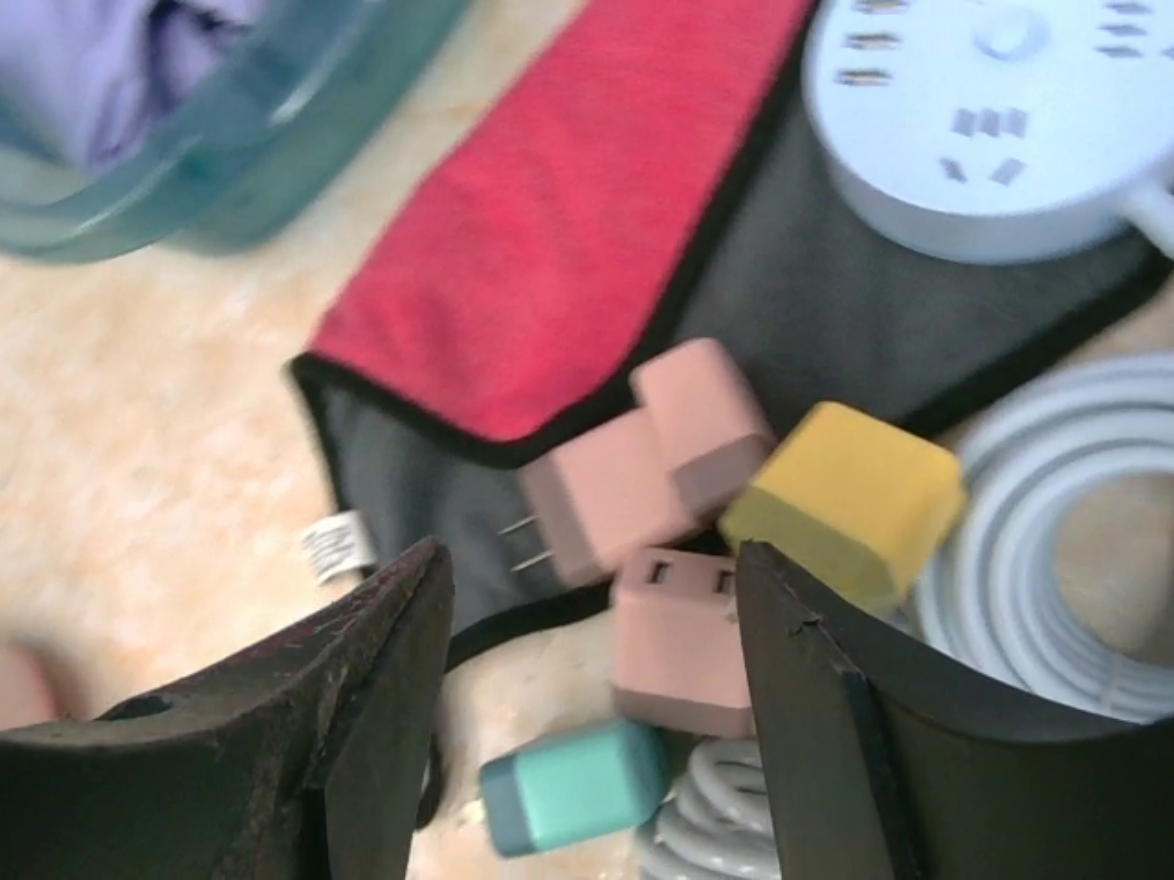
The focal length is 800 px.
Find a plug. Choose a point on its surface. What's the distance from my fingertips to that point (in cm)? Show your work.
Where the fingertips would meet: pixel (599, 555), depth ≈ 14.9 cm
Plug: pixel (675, 677), depth ≈ 21.3 cm
Forward = object depth - fingertip depth = 21.3 - 14.9 = 6.4 cm
Right of the fingertips ≈ 1.9 cm
Down from the fingertips ≈ 4.2 cm
Straight-line distance = √(forward² + right² + down²) = √(6.4² + 1.9² + 4.2²) = 7.9 cm
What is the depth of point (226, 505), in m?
0.312
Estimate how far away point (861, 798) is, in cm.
7.6
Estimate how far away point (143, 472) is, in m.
0.327
